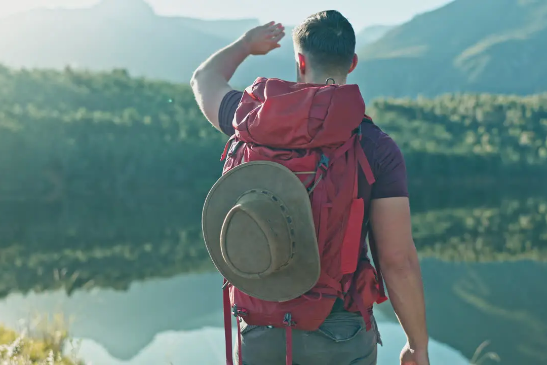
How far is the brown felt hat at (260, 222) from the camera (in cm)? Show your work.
Opposite edges: (260, 161), (261, 300)
Real span ≈ 33.7 cm
Apparent span = √((261 − 260)² + (300 − 161)²) = 139 px
Focal length ≈ 600 px
Depth = focal length × real span ÷ apparent span = 600 × 33.7 ÷ 139 = 145.5 cm
